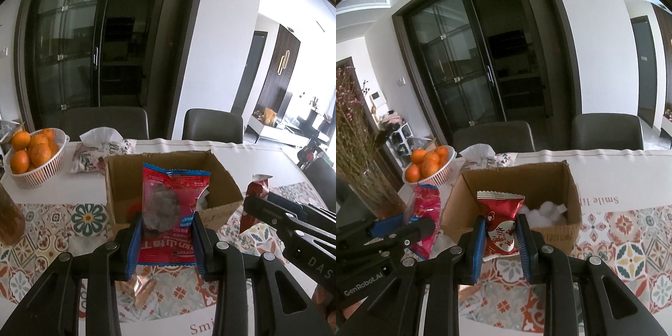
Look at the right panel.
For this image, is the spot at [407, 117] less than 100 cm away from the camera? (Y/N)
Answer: N
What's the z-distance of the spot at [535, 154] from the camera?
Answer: About 61.0 cm
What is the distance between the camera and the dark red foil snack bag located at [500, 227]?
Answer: About 9.7 cm
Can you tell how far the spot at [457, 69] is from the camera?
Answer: About 128.0 cm
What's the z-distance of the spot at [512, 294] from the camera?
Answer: About 24.5 cm
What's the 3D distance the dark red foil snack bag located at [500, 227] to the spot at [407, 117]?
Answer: About 198.0 cm
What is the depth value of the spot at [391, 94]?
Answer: About 139.7 cm
